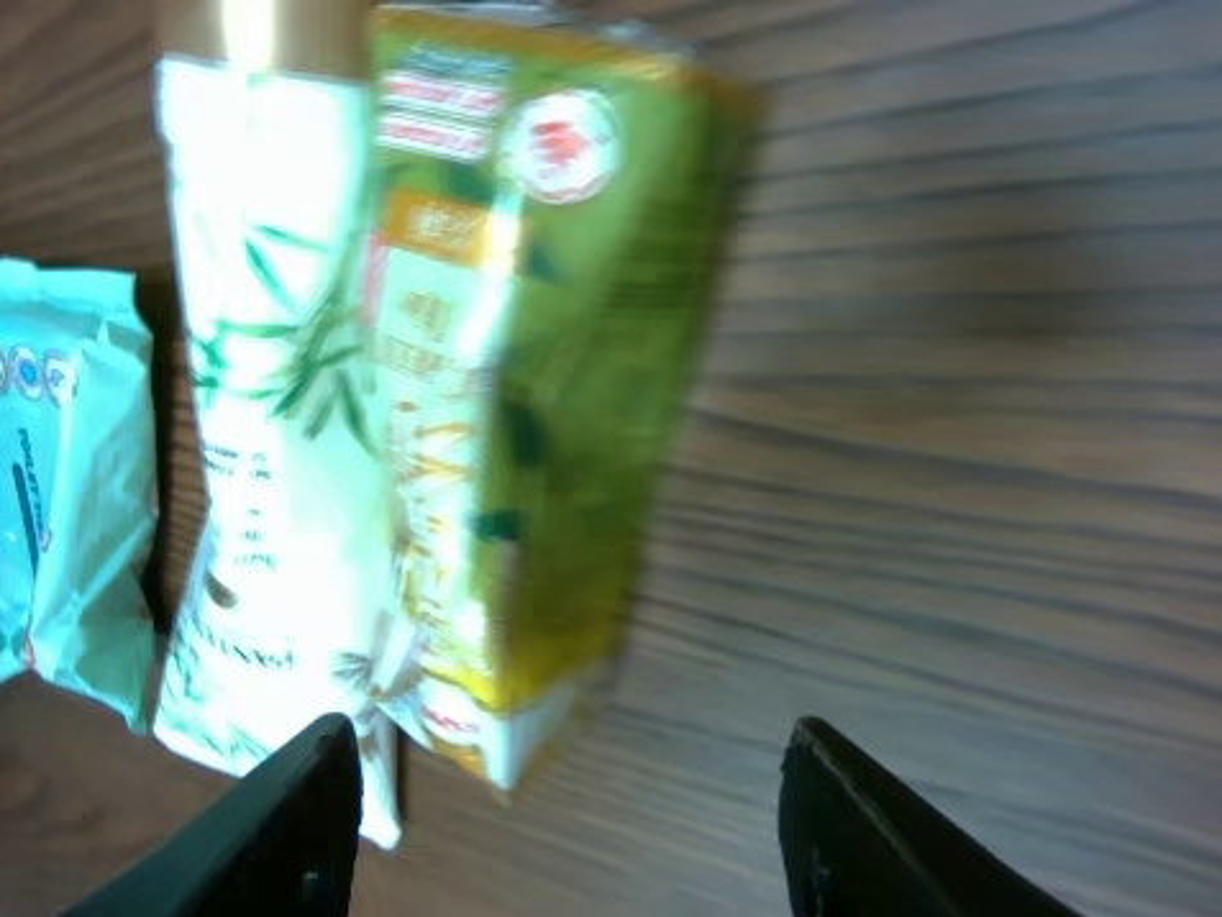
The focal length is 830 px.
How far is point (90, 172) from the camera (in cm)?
22.1
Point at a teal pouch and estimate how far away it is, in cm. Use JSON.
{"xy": [42, 341], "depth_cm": 20.7}
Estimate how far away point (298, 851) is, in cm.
7.6
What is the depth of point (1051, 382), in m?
0.14
